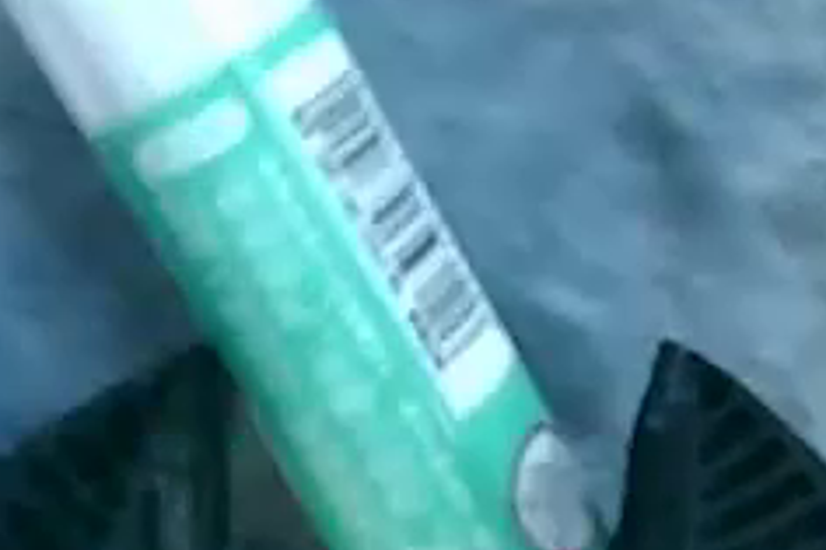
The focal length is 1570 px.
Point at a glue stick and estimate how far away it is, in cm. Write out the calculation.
Position in the image: (180, 36)
Endpoints: (281, 465), (506, 335)
Size in pixels = sqrt((506 - 281)**2 + (465 - 335)**2) = 260 px
Actual size ~ 1.9 cm
Depth = focal length * actual size / size in pixels = 1570 * 1.9 / 260 = 11.5 cm
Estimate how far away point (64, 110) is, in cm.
12.4
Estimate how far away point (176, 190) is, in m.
0.113
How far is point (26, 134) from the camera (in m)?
0.125
